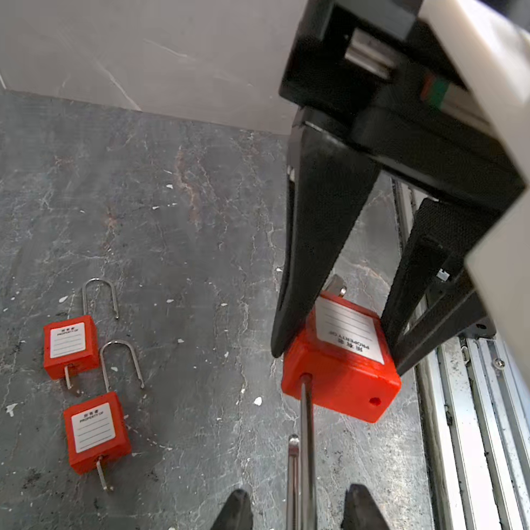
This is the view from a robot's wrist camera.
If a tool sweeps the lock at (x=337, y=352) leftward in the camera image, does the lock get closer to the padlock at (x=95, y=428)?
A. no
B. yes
B
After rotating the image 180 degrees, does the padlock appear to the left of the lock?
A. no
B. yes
A
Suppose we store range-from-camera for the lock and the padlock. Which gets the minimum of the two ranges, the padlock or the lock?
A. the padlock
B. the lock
B
